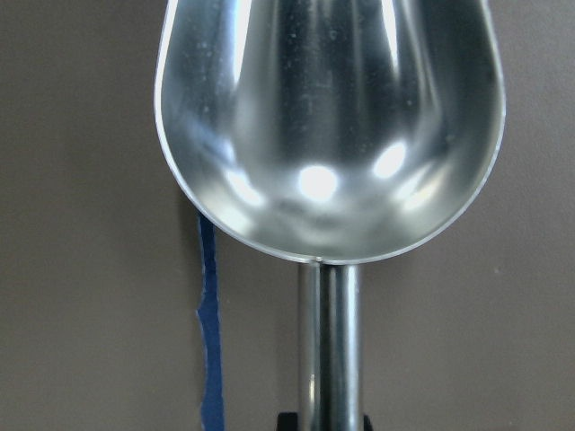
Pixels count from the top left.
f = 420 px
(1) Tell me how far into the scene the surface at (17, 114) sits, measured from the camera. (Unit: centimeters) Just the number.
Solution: 16.5
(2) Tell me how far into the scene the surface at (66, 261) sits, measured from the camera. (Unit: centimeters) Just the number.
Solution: 17.3
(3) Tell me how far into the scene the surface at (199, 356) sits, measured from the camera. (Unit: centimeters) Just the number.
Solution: 17.9
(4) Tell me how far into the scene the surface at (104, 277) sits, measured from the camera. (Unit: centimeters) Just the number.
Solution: 17.4
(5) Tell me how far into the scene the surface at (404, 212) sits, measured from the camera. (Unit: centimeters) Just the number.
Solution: 12.7
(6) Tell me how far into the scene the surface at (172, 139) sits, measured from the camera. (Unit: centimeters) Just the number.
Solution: 11.8
